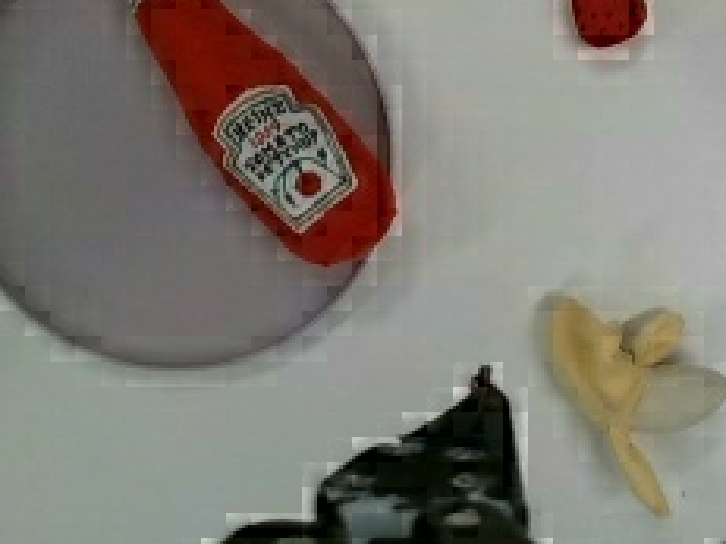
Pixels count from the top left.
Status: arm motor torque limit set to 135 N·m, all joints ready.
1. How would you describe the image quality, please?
Blurry, with blocky compression artefacts
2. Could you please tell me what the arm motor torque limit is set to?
The arm motor torque limit is set to 135 N·m.
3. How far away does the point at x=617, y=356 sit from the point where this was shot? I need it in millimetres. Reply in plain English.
552 millimetres, roughly.
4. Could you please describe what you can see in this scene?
A red Heinz tomato ketchup bottle, which looks like a toy, lies on a round greyish-purple plate on a pale surface. To the right are a crumpled yellowish object with a pale, translucent part and, near the top edge, a small red object. A black gripper reaches in from the bottom.
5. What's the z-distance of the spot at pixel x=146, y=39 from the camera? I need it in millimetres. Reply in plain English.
Looks like 545 millimetres.
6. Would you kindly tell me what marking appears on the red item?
A white label with lettering
